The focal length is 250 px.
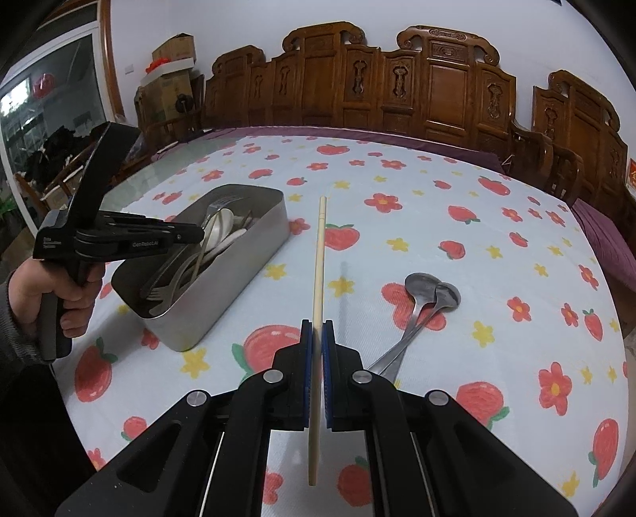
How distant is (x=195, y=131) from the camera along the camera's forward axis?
5.165 feet

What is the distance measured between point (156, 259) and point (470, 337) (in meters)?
0.35

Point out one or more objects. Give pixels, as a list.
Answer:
- pale wooden chopstick (319, 255)

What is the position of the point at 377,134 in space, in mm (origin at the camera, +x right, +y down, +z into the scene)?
(285, -633, 1013)

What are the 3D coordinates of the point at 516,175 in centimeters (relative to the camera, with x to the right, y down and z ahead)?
(72.8, -33.7, 61.9)

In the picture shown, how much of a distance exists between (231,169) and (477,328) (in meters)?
0.55

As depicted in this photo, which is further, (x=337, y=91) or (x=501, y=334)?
(x=337, y=91)

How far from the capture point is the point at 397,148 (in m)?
0.54

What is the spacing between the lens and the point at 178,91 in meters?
1.33

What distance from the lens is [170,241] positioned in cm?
16.8

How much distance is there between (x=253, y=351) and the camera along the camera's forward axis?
0.638ft

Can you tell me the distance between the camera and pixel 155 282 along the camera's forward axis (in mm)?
251

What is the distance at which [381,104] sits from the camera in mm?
1004

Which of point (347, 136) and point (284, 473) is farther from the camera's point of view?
point (347, 136)

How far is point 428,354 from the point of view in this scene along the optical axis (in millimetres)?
178

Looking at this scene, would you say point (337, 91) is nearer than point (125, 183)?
No

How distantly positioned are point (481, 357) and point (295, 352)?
173mm

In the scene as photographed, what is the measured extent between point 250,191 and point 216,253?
97 mm
